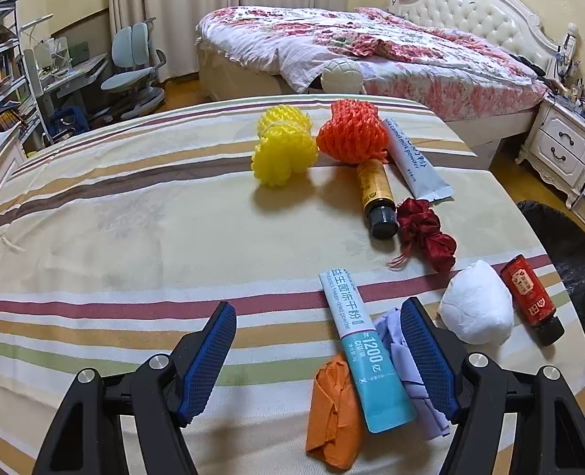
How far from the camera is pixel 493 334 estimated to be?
10.7cm

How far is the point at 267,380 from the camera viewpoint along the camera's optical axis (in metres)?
0.13

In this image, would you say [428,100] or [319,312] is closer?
[319,312]

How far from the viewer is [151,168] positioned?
257mm

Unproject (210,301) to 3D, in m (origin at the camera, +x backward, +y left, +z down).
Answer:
(-0.161, 0.050, 0.039)

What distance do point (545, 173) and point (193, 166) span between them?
2.01m

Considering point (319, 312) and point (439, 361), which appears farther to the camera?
point (319, 312)

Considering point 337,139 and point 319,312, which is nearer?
point 319,312

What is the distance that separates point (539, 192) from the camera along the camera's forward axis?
120.6cm

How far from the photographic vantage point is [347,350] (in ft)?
0.40

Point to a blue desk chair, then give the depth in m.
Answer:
[132,62], 1.699 m

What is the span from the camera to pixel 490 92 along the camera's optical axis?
2.606 feet

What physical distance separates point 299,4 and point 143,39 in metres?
1.63

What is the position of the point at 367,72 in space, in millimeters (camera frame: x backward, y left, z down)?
(-569, -174, -401)

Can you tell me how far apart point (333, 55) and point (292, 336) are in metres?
0.65

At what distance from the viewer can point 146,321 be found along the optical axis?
0.15 m

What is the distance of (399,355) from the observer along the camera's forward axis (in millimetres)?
117

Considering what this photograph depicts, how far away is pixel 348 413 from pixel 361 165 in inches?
7.11
